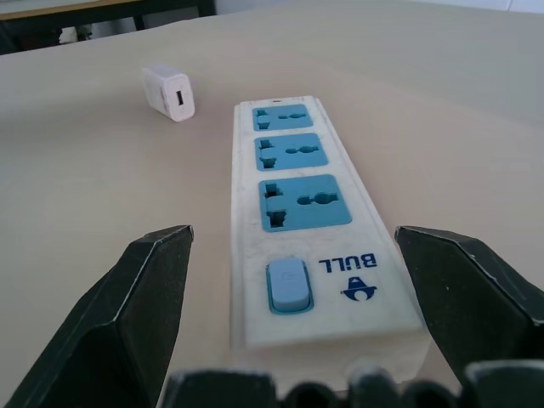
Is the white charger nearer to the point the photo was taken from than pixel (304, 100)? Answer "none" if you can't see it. no
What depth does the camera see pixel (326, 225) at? 12.1 cm
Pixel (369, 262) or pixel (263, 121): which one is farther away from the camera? pixel (263, 121)
